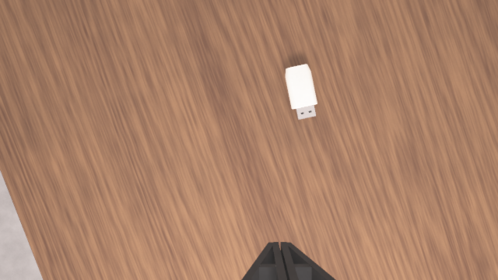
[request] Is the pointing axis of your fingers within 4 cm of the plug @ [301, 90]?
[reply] nope
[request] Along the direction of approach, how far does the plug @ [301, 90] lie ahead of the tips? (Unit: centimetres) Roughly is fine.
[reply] roughly 14 cm
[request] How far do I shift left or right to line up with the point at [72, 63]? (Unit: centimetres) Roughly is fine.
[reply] 16 cm left
